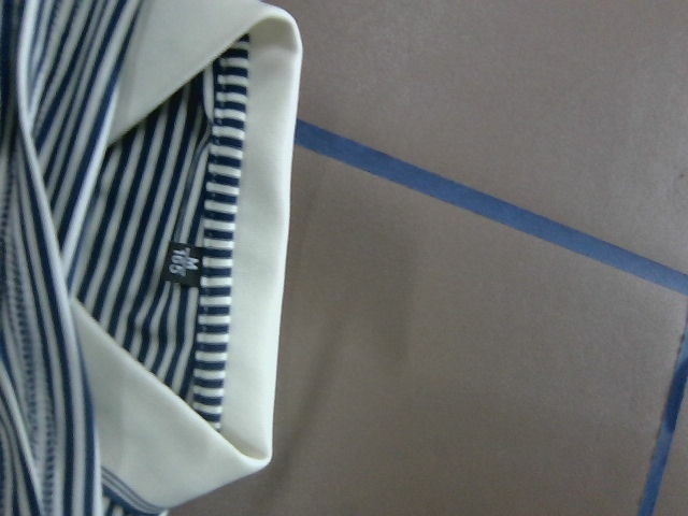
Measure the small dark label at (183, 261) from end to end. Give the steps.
Physical size ≈ 1.4 cm
Opposite edges: (180, 283), (187, 245)
Apparent size = √((187 - 180)² + (283 - 245)²) = 39 px
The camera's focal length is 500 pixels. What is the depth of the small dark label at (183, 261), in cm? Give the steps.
Distance from the camera = focal length · physical size / apparent size = 500 · 1.4 / 39 = 17.9 cm
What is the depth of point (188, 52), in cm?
16.5
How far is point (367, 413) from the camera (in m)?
0.209
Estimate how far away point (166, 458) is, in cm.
17.4
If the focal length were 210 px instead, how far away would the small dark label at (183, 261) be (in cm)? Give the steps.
Distance from the camera = focal length · physical size / apparent size = 210 · 1.4 / 39 = 7.5 cm
